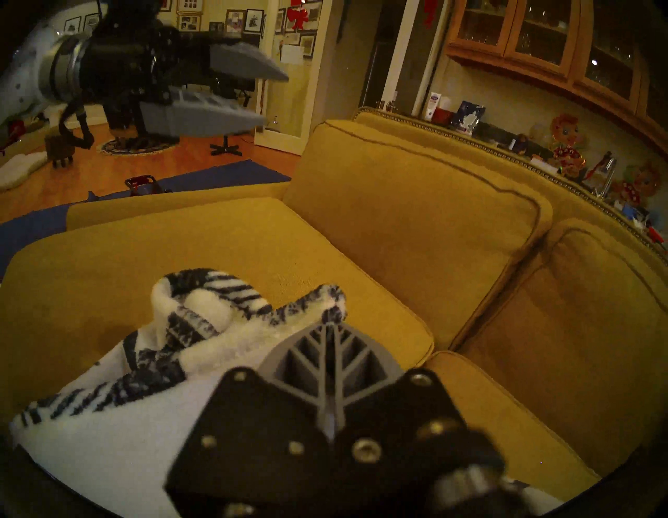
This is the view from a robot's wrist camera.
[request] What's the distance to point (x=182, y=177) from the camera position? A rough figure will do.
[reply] approx. 2.21 m
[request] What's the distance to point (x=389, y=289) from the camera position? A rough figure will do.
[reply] approx. 0.49 m
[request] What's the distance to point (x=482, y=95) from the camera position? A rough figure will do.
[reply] approx. 1.64 m
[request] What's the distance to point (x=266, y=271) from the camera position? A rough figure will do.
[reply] approx. 0.44 m
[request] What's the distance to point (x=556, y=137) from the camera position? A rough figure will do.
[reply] approx. 1.37 m
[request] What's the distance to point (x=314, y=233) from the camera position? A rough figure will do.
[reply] approx. 0.59 m
